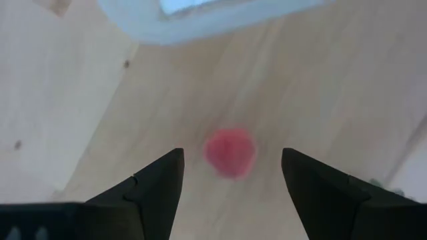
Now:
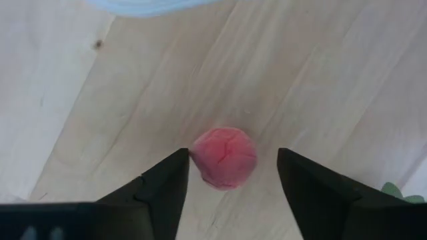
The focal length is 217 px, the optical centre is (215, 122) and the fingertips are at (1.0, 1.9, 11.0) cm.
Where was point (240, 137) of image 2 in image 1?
[242, 137]
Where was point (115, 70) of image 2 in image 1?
[139, 84]
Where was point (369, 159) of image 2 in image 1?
[355, 157]
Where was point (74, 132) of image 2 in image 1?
[105, 132]
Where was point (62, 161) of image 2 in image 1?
[94, 155]
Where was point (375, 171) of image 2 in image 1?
[362, 167]
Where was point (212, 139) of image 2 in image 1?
[219, 139]
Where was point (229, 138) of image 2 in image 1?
[233, 138]
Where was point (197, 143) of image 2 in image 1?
[207, 142]
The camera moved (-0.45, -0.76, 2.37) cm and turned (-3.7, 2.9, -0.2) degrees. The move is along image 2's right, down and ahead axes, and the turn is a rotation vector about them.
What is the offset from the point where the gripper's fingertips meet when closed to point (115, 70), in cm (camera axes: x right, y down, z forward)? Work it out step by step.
In image 1: (139, 84)
Lens distortion: small
Corrected for the turn = (139, 84) rotated by (3.7, -2.9, 0.2) degrees = (125, 68)
Disparity in x = 125 - 115 = 10 px
Pixels from centre = 125 - 215 = -90 px
Depth = (focal length * move right - pixels from centre * move ahead) / disparity = (217 * (-0.45) - (-90) * 2.37) / 10 = (-97.65 - (-213.3)) / 10 = 115.65 / 10 = 11.6 cm
Right of the camera = (x - centre x) * depth / focal length = (115 - 215) * 11.6 / 217 = -5.3 cm
Down from the camera = (y - centre y) * depth / focal length = (70 - 122) * 11.6 / 217 = -2.8 cm
From the fingertips = (right, down, depth) - fingertips = (-5.3, -2.8, 11.6) - (1.0, 1.9, 11.0) = (-6.3, -4.7, 0.6) cm
Is that point where the fingertips would close? no
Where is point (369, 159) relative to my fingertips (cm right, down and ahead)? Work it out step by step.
In image 1: (355, 157)
Lens distortion: small
Corrected for the turn = (355, 157) rotated by (3.7, -2.9, 0.2) degrees = (339, 142)
Disparity in x = 339 - 369 = -30 px
Pixels from centre = 339 - 215 = 124 px
Depth = (focal length * move right - pixels from centre * move ahead) / disparity = (217 * (-0.45) - 124 * 2.37) / (-30) = (-97.65 - 293.88) / (-30) = -391.53 / (-30) = 13.1 cm
Right of the camera ~ 9.5 cm
Down from the camera ~ 2.3 cm
From the fingertips = (right, down, depth) - fingertips = (9.5, 2.3, 13.1) - (1.0, 1.9, 11.0) = (8.5, 0.4, 2.1) cm
Is that point where the fingertips would close? no
